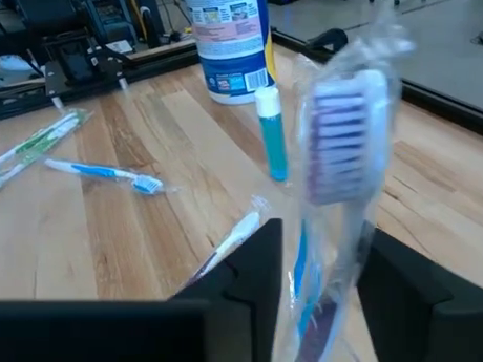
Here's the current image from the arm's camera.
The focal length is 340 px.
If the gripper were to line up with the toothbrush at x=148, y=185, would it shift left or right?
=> Left for the toothbrush at x=148, y=185.
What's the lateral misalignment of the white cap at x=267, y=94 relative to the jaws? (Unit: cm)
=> Maybe 2.6 cm to the left.
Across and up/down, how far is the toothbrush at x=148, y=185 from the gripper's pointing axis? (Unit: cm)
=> It's 15.5 cm to the left and 8.2 cm down.
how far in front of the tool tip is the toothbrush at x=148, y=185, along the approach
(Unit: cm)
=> About 23.8 cm.
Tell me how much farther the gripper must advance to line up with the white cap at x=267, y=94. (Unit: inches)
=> Roughly 8.4 in.
